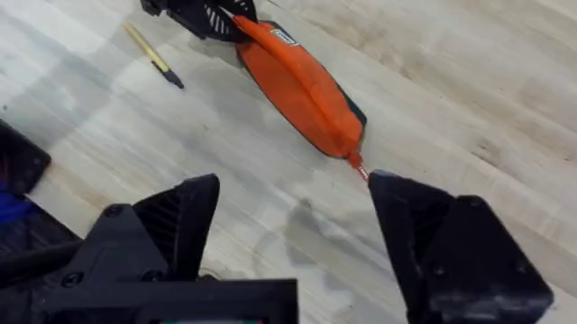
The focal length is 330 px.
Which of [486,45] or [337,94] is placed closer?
[337,94]

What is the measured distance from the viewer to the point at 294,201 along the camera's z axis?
0.462 m

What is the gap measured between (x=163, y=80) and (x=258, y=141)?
0.176 metres

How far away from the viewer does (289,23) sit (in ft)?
1.599

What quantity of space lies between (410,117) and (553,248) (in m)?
0.244

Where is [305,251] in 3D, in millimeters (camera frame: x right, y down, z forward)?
(17, 130, 454)

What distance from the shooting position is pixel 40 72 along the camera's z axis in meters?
0.526

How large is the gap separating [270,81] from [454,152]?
0.265m

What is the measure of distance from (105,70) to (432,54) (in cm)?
48.9

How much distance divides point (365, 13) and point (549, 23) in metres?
0.246

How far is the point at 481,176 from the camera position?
0.437 meters

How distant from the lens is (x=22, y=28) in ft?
1.766

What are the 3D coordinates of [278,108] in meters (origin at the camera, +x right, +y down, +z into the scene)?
(-0.020, -0.066, 0.448)

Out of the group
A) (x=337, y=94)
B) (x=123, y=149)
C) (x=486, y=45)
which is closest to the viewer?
(x=337, y=94)

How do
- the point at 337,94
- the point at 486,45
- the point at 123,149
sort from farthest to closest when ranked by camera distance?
the point at 123,149, the point at 486,45, the point at 337,94

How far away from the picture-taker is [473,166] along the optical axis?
0.439 meters

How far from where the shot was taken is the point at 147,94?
1.646 feet

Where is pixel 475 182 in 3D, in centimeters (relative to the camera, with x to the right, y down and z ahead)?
(24.3, 3.3, 43.7)

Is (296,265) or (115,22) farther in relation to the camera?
(115,22)

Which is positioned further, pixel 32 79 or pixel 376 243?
pixel 32 79

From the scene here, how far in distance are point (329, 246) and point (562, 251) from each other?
0.962 ft

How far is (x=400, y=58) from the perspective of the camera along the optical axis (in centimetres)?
46.4

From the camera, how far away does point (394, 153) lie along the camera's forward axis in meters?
0.453
